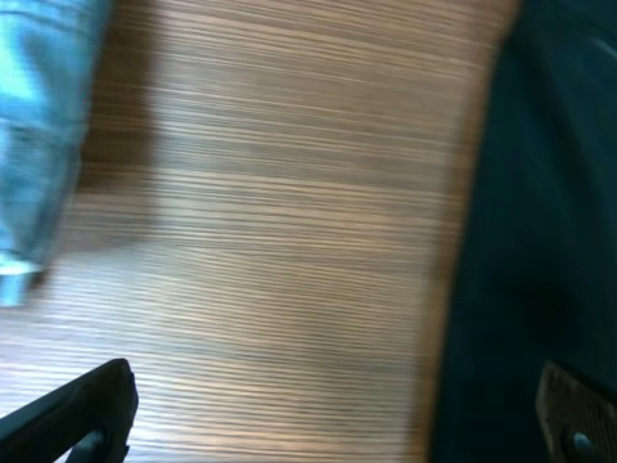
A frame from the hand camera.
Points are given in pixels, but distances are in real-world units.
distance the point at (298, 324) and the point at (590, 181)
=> 0.173 m
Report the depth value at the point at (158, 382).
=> 0.202 m
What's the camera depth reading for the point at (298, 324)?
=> 0.206 m
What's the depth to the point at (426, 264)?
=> 0.209 m
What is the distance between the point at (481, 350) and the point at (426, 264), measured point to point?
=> 0.058 m
